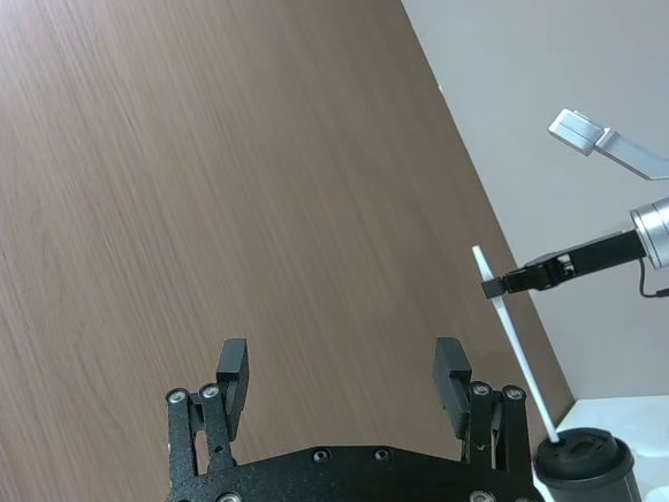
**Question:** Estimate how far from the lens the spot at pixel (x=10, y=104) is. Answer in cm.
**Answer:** About 35.2 cm

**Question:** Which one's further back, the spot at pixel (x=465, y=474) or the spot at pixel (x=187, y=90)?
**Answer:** The spot at pixel (x=187, y=90)

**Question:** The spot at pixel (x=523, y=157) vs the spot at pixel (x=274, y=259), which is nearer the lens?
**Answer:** The spot at pixel (x=274, y=259)

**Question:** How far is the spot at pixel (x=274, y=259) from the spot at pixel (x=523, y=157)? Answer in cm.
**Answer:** About 46.3 cm

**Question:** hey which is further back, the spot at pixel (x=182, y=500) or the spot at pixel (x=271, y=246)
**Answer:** The spot at pixel (x=271, y=246)

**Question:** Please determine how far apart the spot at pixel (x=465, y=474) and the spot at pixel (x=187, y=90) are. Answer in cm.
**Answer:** About 44.6 cm

